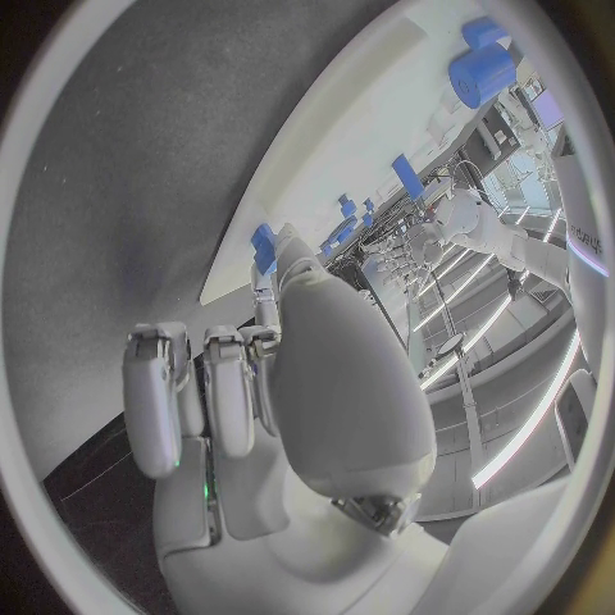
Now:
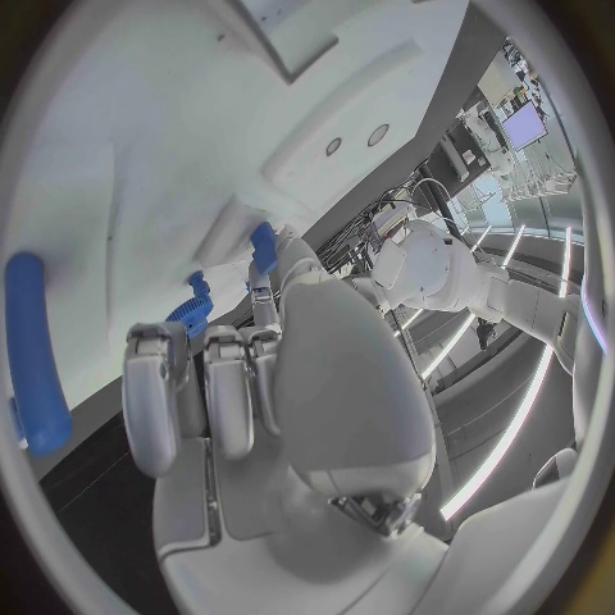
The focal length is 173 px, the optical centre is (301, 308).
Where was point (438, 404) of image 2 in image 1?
[474, 385]
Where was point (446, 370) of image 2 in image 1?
[483, 353]
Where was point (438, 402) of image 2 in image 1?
[474, 384]
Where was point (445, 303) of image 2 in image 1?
[479, 243]
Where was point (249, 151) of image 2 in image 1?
[412, 153]
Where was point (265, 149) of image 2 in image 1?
[414, 152]
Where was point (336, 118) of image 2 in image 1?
[434, 144]
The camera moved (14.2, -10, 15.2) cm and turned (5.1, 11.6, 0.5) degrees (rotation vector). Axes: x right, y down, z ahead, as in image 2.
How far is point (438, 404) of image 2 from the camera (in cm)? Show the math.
Match in image 1: (474, 385)
Lens distortion: too large to triangulate
Depth by eye ~ 235.1 cm
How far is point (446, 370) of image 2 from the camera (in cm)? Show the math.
Match in image 1: (483, 353)
Lens distortion: too large to triangulate
Depth by eye ~ 264.5 cm
